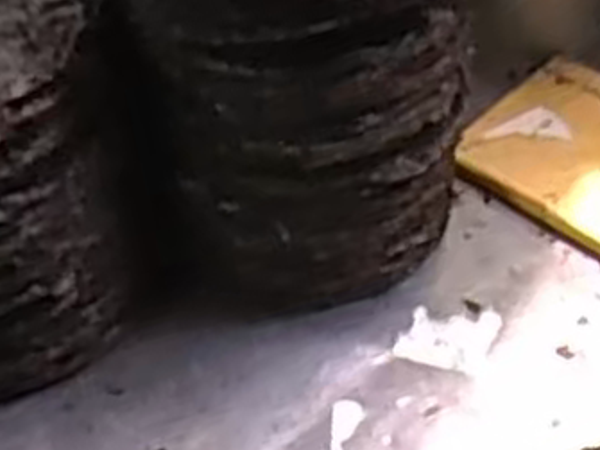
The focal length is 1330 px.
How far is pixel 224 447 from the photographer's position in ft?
2.599

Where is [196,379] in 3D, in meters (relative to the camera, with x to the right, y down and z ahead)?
(-0.061, 0.092, 0.827)

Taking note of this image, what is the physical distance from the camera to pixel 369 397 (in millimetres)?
807

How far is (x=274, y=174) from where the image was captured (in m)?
0.755

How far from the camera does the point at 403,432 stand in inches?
31.03

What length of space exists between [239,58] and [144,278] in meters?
0.208

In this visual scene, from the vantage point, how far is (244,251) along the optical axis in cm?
80.6

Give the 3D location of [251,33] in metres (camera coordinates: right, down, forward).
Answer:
(-0.024, -0.098, 0.683)

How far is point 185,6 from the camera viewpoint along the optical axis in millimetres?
687

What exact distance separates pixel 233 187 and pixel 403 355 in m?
0.153

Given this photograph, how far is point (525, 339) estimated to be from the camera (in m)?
0.829

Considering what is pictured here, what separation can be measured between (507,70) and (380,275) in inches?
9.19

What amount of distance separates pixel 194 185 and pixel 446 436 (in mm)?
208

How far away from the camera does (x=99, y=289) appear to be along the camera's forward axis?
0.809 metres

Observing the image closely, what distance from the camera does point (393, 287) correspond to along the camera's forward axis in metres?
0.860

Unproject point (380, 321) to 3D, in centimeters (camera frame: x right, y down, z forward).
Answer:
(5.1, 6.1, 84.4)

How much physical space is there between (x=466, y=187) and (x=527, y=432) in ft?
0.662
